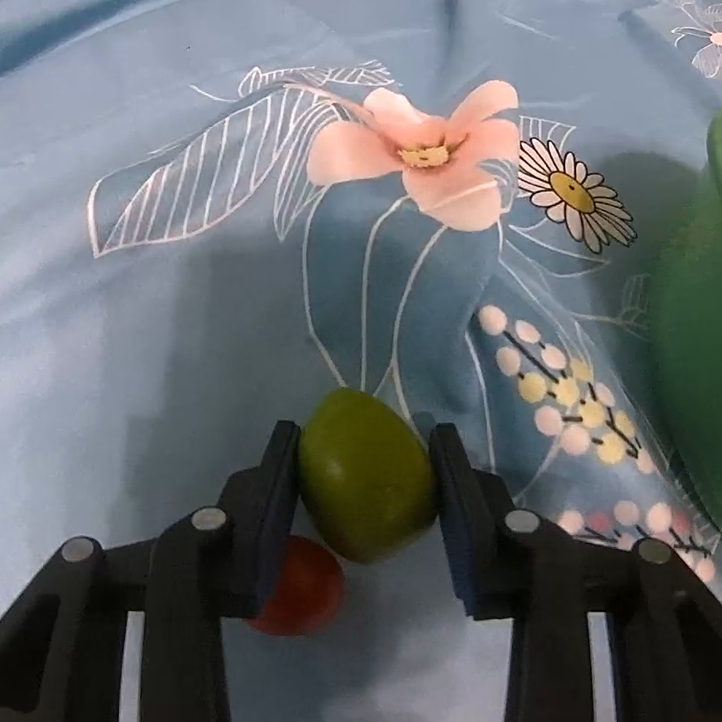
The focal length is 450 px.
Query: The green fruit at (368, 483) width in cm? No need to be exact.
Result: Approximately 3 cm.
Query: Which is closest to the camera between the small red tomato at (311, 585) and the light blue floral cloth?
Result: The small red tomato.
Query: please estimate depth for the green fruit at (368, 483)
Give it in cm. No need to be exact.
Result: Approximately 9 cm.
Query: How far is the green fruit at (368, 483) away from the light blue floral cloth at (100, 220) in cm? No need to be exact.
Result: Approximately 11 cm.
